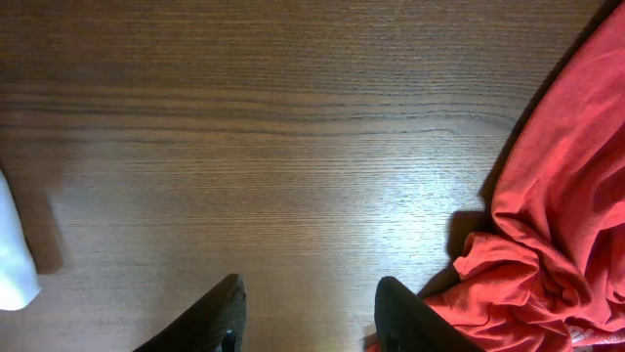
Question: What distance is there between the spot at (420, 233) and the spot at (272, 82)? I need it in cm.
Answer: 16.5

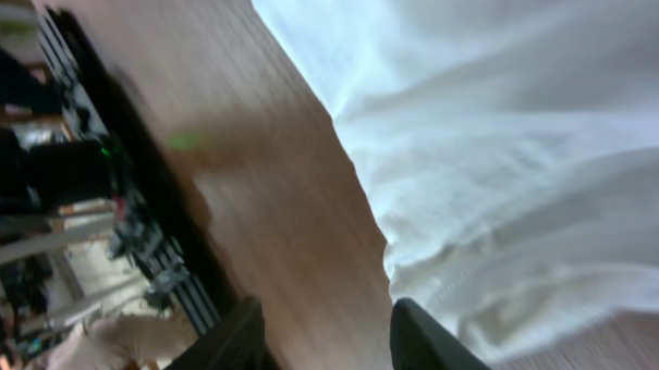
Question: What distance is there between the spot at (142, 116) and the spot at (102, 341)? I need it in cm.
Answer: 106.4

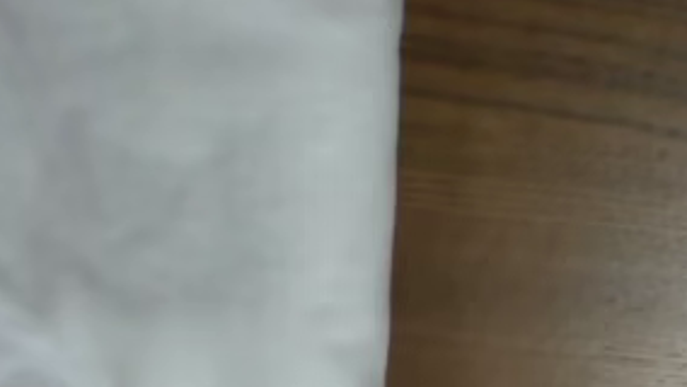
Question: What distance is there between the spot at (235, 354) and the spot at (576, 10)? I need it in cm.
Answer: 13.6

